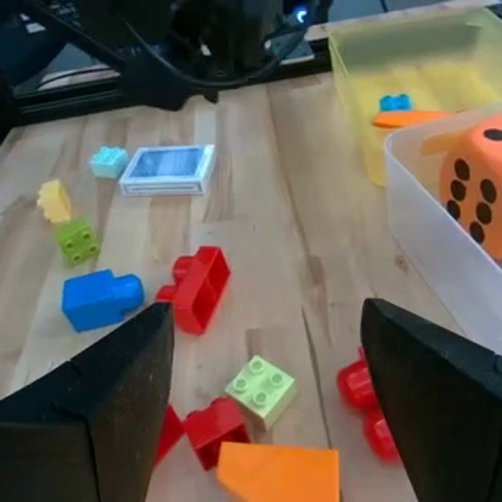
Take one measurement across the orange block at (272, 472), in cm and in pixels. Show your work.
Physical span: about 6.1 cm
Endpoints: (218, 472), (338, 472)
Apparent span = 338 - 218 = 120 px
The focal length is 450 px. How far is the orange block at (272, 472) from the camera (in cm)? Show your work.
Distance = focal length * physical span / apparent span = 450 * 6.1 / 120 = 22.9 cm
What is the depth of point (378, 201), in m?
0.417
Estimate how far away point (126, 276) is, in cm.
35.9
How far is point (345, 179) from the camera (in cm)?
44.9
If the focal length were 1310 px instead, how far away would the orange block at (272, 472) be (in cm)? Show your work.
Distance = focal length * physical span / apparent span = 1310 * 6.1 / 120 = 66.6 cm
